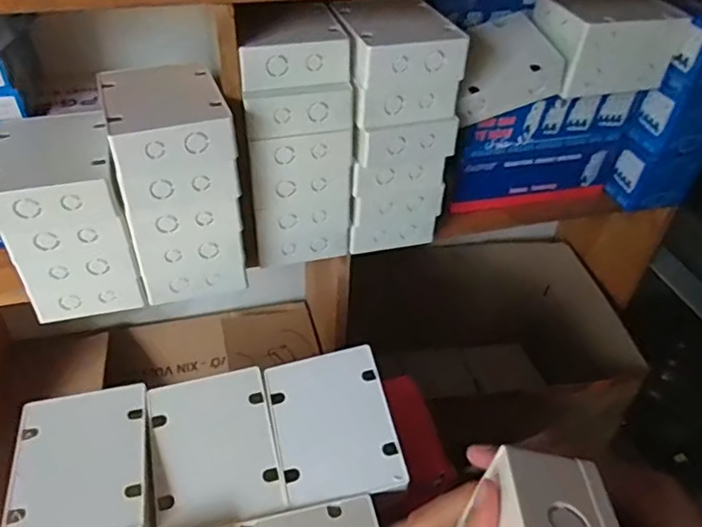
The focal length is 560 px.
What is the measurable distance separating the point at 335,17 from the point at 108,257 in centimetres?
33.0

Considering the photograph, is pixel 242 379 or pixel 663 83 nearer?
pixel 242 379

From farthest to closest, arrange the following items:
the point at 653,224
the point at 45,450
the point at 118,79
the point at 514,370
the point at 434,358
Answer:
the point at 434,358, the point at 514,370, the point at 653,224, the point at 118,79, the point at 45,450

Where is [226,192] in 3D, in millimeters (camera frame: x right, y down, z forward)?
(-118, -67, 528)

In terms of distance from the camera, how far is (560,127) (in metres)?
0.68

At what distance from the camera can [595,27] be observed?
0.59 meters

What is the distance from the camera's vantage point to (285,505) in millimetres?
463

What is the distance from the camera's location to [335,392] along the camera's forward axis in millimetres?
520

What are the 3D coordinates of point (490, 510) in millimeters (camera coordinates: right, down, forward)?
(57, 101, 230)

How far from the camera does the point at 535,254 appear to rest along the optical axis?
1.05 m

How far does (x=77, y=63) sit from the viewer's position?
649 mm

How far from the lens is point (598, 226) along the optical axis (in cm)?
92.2

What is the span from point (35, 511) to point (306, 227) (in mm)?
356

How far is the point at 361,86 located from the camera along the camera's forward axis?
1.766 ft

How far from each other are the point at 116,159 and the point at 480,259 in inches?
31.63

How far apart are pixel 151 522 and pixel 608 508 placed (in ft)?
1.19

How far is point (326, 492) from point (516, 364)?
2.411 ft

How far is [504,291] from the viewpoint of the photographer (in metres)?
1.14

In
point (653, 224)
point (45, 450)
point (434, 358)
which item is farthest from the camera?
point (434, 358)

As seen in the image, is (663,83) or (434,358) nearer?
(663,83)

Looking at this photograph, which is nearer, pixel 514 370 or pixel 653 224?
pixel 653 224

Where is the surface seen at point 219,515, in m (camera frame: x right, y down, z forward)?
(-0.107, 0.205, 0.459)

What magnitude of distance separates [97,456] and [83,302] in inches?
6.54
